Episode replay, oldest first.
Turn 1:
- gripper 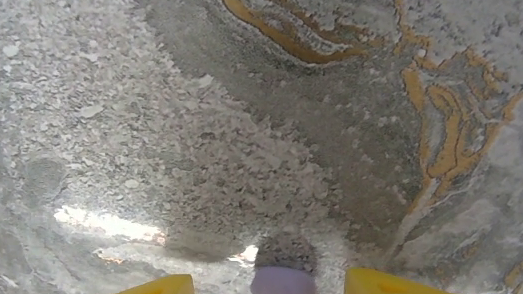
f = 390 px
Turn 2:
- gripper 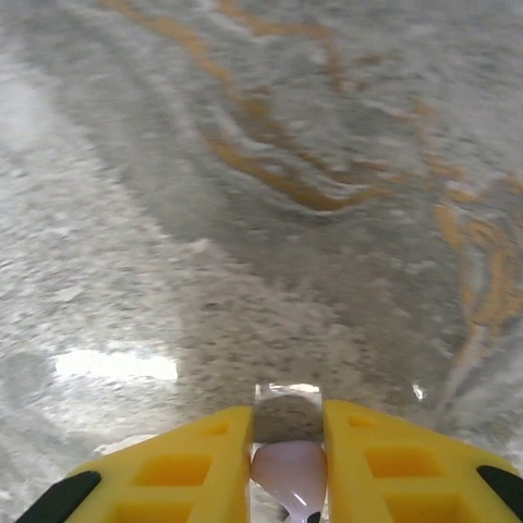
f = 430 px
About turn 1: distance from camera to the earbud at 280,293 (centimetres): 9.9
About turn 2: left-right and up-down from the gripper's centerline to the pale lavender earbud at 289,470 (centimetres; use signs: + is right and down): +0.0, +0.4
